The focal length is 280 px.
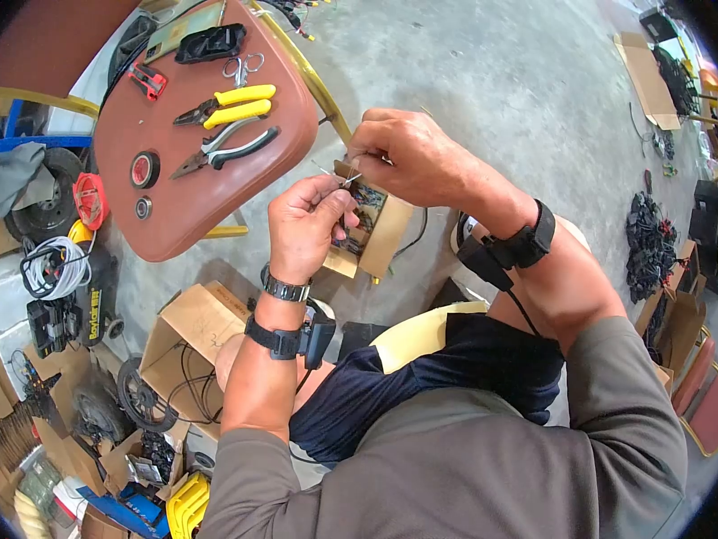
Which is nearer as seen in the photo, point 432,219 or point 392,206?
point 392,206

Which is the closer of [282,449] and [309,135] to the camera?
[282,449]

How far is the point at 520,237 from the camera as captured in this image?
22.5cm

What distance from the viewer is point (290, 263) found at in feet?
0.890

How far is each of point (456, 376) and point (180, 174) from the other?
52.1cm

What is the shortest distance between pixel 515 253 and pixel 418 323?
1.091 ft

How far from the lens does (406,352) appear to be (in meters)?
0.528

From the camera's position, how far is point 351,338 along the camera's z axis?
0.743 metres

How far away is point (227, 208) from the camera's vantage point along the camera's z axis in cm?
33.5

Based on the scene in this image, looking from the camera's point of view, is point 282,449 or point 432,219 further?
point 432,219

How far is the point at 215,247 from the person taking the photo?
2.576 ft

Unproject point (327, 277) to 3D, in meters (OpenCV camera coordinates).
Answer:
(-0.091, 0.024, 0.804)

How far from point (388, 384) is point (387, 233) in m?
0.335

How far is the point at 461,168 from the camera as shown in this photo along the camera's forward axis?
0.214 metres

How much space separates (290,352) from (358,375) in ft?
0.679

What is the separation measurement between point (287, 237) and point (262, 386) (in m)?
0.177

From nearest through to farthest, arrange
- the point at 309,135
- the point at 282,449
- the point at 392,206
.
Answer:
the point at 282,449 < the point at 309,135 < the point at 392,206

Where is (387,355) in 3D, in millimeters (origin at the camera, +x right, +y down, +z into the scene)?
(58, 171, 532)

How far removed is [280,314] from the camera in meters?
0.288

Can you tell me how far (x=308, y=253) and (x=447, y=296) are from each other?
64.8 centimetres

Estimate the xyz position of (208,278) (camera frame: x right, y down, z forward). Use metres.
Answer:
(-0.503, 0.029, 0.829)

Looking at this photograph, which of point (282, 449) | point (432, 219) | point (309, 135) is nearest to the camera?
point (282, 449)

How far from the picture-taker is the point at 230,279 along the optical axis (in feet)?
2.698
